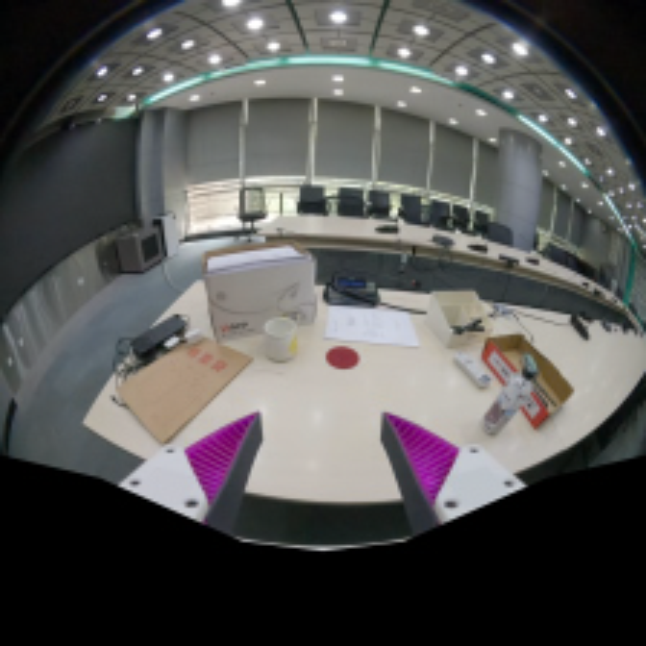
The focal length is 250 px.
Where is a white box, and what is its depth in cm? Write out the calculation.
Position in the image: (260, 286)
Edge pixels: (209, 297), (312, 282)
Apparent size = sqrt((312 - 209)^2 + (297 - 282)^2) = 104 px
Actual size ≈ 29.5 cm
Depth = focal length * actual size / apparent size = 250 * 29.5 / 104 = 70.9 cm
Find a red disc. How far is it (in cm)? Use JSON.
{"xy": [344, 361], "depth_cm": 67.4}
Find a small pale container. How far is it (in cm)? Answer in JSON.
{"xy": [500, 413], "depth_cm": 42.6}
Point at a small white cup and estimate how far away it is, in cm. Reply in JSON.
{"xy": [281, 338], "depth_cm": 61.9}
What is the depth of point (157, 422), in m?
0.436
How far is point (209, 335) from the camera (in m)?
0.734
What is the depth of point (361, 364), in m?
0.668
